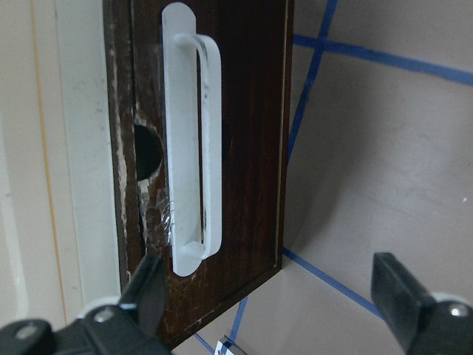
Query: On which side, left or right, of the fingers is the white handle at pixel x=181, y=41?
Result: Left
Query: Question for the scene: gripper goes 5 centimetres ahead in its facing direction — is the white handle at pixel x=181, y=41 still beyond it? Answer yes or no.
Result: Yes
